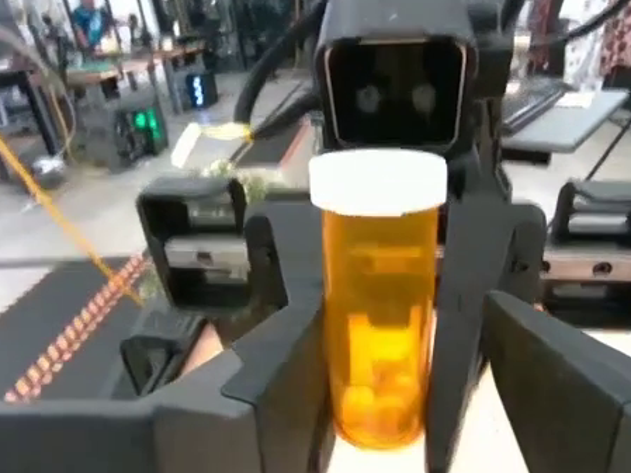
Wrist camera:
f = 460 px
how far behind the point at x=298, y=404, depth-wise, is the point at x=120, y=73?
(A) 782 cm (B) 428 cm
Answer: B
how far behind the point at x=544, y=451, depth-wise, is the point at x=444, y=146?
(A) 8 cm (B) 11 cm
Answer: A
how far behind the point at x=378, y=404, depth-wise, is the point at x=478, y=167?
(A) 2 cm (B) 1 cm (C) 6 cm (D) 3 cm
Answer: C
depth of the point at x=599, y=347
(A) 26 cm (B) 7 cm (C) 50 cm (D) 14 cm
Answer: B
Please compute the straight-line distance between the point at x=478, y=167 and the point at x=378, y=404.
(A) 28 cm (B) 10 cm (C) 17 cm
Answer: B
